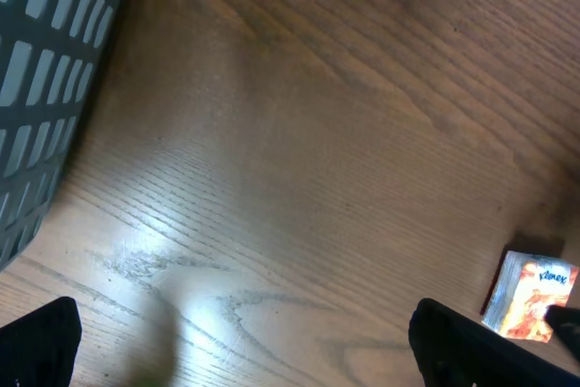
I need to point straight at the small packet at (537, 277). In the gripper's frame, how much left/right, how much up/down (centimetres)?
Right by 25.2 cm; down by 12.2 cm.

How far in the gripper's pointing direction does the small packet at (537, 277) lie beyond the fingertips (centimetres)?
Approximately 16.3 cm.

